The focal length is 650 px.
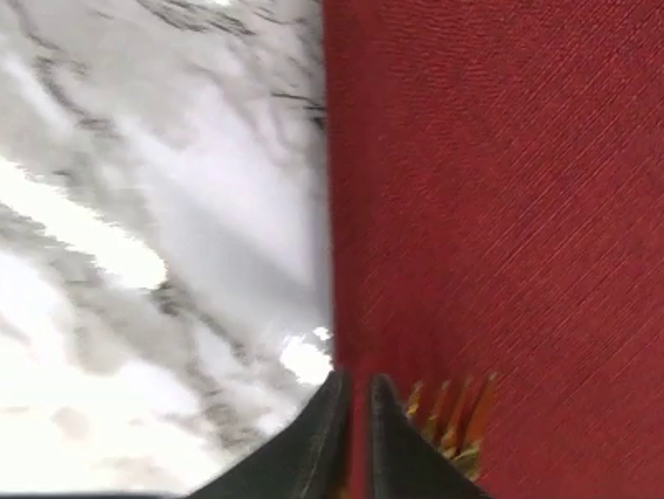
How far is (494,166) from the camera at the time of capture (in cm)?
16.0

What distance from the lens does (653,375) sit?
18.4cm

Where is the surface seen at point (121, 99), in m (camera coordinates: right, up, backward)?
(-0.046, 0.033, -0.150)

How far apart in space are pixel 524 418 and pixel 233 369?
8.6 centimetres

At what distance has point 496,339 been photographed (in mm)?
176

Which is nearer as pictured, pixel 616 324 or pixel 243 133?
pixel 243 133

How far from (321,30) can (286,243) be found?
0.050 metres

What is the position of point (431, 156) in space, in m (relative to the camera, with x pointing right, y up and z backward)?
(0.024, 0.023, -0.159)

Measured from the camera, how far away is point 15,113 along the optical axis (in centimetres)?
14.9

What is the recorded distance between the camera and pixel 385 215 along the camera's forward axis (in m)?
0.162

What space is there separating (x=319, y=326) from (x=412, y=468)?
8.5 centimetres

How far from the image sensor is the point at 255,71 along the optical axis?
151mm

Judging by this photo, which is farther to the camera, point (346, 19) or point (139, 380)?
point (139, 380)

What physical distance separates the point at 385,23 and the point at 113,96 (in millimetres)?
62

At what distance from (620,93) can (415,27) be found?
5.4 centimetres

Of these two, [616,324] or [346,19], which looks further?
[616,324]

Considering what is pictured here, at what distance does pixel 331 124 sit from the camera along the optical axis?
15.5 cm

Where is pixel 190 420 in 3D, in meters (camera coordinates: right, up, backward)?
(-0.038, -0.046, -0.175)

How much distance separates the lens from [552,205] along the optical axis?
16.5 centimetres

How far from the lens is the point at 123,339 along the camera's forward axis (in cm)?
16.6

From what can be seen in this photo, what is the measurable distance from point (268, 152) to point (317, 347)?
0.052m
